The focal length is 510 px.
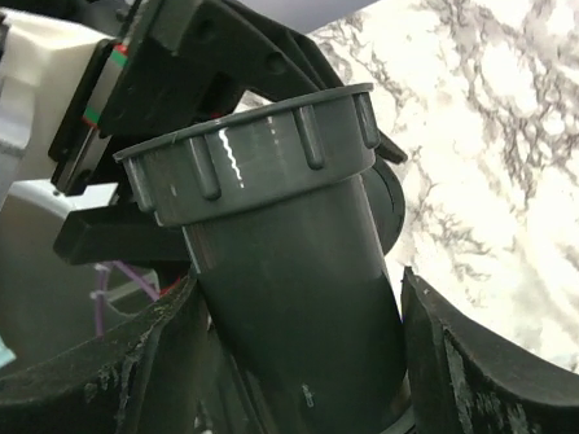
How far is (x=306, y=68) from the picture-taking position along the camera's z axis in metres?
0.225

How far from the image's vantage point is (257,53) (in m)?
0.186

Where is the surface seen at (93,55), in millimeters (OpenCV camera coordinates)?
(-66, -55, 177)

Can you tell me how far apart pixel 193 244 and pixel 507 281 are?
42.8 cm

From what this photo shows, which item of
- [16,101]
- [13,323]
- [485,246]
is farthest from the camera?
[13,323]

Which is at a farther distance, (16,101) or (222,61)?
(222,61)

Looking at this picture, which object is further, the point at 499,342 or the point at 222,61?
the point at 222,61

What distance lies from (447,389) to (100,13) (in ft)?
0.661

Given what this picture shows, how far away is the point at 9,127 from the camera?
0.450ft

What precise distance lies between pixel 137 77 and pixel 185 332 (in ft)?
0.334

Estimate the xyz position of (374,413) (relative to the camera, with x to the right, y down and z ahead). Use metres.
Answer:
(0.022, 0.050, 0.127)

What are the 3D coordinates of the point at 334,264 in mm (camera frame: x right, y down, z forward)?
(11, 11, 121)

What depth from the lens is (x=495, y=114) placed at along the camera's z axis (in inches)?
22.20

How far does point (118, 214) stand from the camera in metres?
0.206

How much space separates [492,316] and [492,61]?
31.3cm

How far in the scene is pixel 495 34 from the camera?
2.004ft

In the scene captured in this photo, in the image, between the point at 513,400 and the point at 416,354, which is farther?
the point at 416,354

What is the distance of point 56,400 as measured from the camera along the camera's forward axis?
6.4 centimetres

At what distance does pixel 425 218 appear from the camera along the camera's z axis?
1.759 feet

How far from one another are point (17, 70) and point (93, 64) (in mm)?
28

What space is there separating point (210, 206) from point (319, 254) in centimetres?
2.7

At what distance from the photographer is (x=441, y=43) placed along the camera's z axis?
63.1 cm

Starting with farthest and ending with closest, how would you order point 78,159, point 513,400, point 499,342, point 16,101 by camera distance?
1. point 78,159
2. point 16,101
3. point 499,342
4. point 513,400
